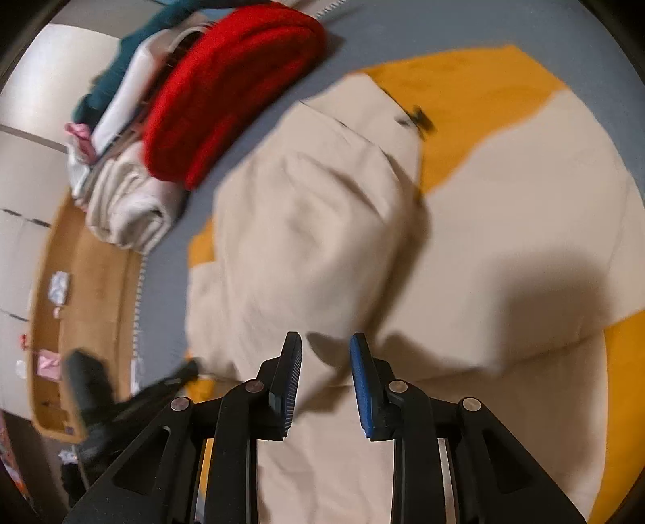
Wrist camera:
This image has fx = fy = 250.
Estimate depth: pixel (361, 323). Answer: Approximately 16.1 centimetres.
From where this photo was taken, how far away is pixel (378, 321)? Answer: Approximately 16.4 centimetres.
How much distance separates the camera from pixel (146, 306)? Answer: Approximately 79.8 centimetres.
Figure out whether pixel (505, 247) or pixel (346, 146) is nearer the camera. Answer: Pixel (505, 247).
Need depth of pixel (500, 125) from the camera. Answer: Approximately 12.5 centimetres.
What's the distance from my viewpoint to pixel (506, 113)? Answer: Approximately 12.2 centimetres.
